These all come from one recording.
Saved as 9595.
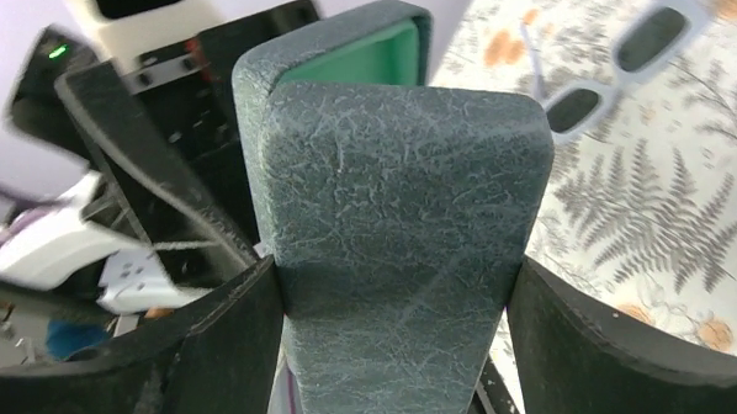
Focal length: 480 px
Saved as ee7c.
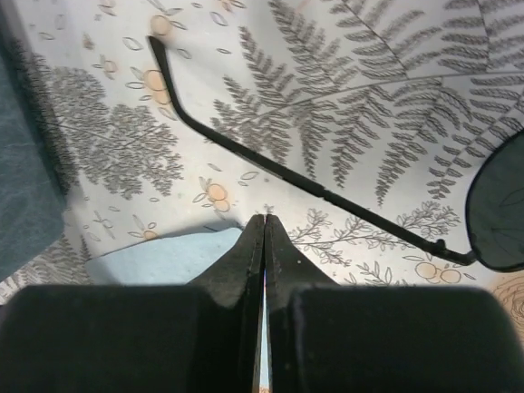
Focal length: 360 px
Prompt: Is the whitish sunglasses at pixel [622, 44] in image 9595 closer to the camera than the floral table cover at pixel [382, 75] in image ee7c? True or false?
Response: False

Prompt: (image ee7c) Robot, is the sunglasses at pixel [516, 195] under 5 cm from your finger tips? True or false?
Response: False

